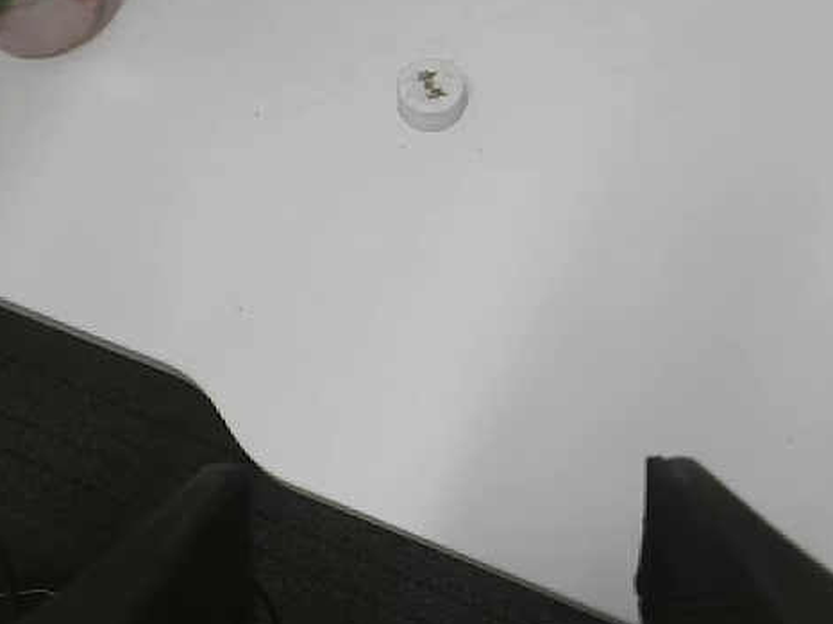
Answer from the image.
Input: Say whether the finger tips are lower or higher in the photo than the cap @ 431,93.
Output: lower
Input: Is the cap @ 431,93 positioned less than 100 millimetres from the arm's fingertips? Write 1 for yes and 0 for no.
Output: 0
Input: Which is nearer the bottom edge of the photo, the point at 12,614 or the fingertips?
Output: the point at 12,614
